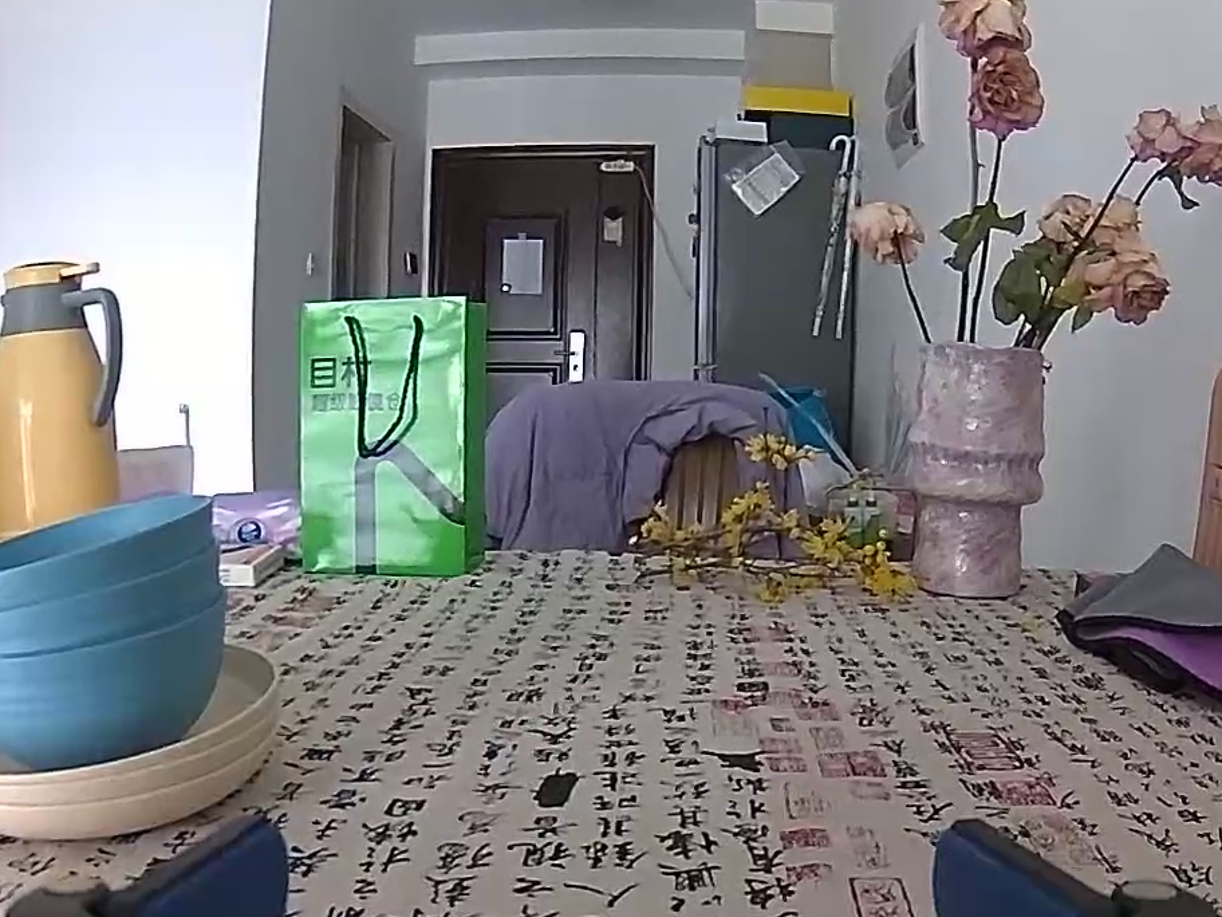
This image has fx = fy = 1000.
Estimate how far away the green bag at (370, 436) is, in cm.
103.3
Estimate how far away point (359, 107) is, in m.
3.987
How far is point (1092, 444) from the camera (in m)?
1.461
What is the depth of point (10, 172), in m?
2.998
